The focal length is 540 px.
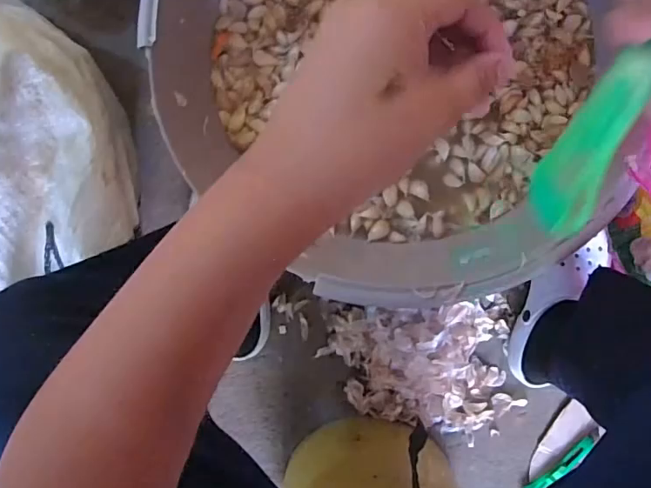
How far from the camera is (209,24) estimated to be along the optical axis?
568 mm

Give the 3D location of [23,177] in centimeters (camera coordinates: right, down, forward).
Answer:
(-28.6, -5.6, 44.2)

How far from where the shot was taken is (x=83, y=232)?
433mm

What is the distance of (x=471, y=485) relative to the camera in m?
0.718

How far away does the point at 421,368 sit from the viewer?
0.638 m

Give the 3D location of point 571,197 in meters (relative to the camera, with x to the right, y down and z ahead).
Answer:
(0.108, -0.020, 0.218)

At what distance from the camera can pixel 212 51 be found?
0.578 metres

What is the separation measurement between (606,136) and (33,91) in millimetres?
468

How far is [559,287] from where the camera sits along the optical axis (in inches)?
23.89

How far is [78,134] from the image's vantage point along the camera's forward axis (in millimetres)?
447

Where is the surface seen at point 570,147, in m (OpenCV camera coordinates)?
(0.107, -0.043, 0.218)

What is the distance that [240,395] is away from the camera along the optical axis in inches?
27.80

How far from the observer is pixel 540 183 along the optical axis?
0.752 ft
